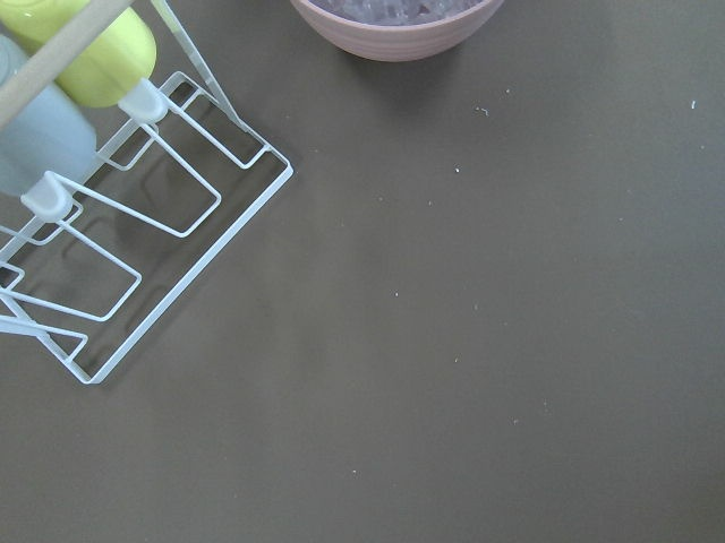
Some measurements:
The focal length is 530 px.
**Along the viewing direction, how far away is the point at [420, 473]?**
About 37.5 centimeters.

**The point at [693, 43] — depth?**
About 42.8 centimeters.

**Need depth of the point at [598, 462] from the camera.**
About 37.0 centimeters.

